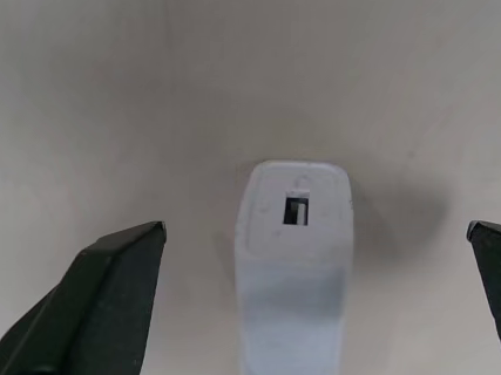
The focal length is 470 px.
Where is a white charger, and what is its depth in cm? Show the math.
Position in the image: (293, 293)
Endpoints: (235, 286), (346, 286)
Size in pixels = 346 - 235 = 111 px
Real size ~ 2.2 cm
Distance = focal length * real size / size in pixels = 470 * 2.2 / 111 = 9.3 cm
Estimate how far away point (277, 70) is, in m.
0.09
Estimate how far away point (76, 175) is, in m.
0.11
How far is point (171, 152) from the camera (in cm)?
10.4
